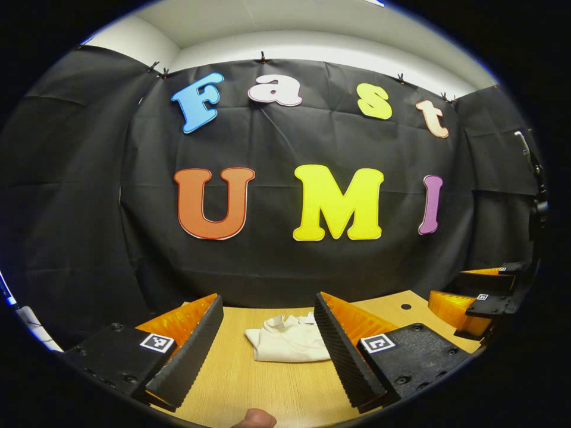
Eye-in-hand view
Which has the lower depth value, the garment at <287, 345> or point <398, 163>? the garment at <287, 345>
For this image, determine the depth of point <422, 211>. 25.9 inches
Which is closer to the camera if you compare point <434, 178> and point <344, 311>? point <344, 311>
Tell me how far into the scene point <132, 195> sits, measured from the camera. 21.2 inches
Length of the straight line joining point <132, 195> and the garment at <287, 345>? 29.5 inches
Let me know the depth of point <196, 252>. 23.2 inches
What's the z-distance of point <269, 324> from the camera? 17.8 inches
